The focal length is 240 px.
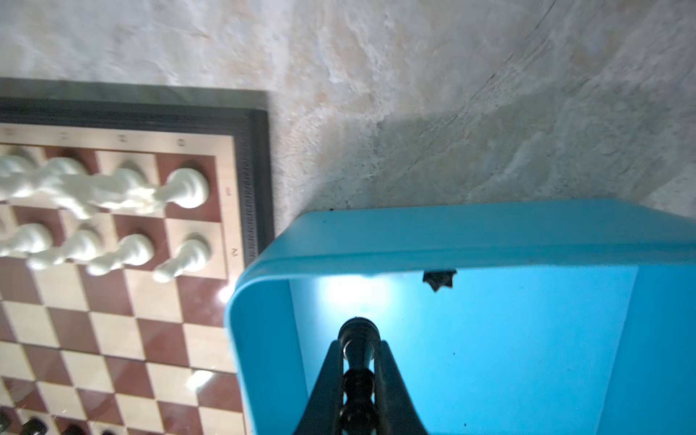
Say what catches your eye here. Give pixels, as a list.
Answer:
- blue tray [489,233]

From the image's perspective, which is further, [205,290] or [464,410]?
[464,410]

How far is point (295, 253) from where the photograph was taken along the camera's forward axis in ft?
0.28

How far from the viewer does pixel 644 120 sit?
107mm

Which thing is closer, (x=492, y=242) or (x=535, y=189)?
(x=492, y=242)

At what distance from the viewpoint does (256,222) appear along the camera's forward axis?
12.4 centimetres

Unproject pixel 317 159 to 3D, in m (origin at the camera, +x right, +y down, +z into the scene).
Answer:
(-0.021, -0.026, 0.126)

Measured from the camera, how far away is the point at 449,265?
73 millimetres

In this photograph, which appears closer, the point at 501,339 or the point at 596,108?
the point at 596,108

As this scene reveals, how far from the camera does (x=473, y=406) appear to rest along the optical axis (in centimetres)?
15.7

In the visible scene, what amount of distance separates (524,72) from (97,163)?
0.681 feet

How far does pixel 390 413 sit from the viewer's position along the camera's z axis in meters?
0.06

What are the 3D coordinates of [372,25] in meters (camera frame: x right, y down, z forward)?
(0.007, -0.077, 0.108)

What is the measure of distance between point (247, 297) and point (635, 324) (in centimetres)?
18.8

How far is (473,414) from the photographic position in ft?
0.52

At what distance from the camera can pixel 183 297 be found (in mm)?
141

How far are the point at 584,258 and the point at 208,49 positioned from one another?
0.547ft

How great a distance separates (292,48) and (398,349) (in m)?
0.16
